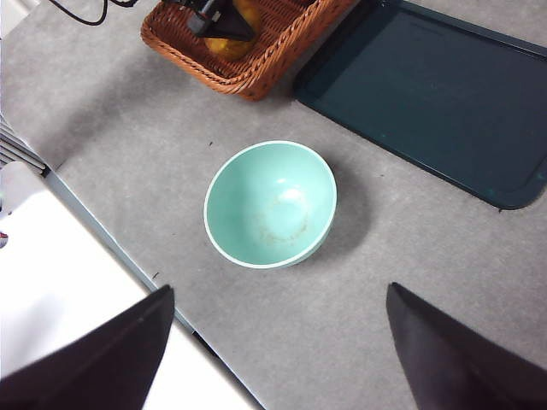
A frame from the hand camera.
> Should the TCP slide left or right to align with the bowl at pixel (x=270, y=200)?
Left.
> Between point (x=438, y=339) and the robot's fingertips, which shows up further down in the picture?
Point (x=438, y=339).
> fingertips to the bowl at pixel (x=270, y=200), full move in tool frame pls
0.010 m to the left, then 0.065 m down, then 0.259 m forward.
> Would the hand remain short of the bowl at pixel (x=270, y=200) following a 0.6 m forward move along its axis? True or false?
False.
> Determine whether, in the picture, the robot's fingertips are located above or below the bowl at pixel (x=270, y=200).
Below.
